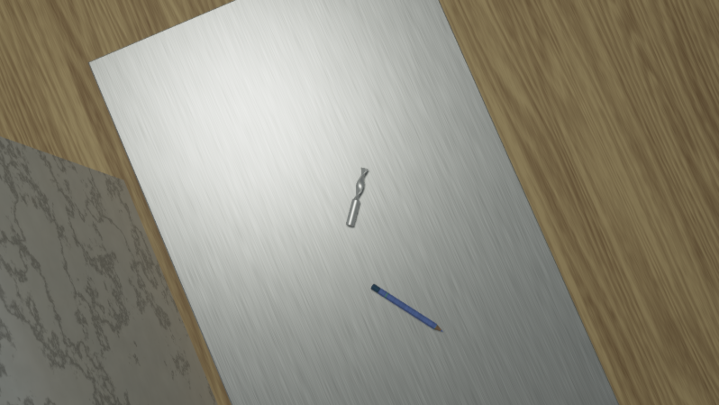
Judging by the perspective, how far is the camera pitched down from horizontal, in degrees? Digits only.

86

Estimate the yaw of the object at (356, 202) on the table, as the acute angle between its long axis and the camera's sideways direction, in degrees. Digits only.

75

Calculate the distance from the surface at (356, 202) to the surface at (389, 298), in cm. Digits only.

14.5

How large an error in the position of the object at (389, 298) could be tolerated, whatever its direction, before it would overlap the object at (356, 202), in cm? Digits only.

8.7

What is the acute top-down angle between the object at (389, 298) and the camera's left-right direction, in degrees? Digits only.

32

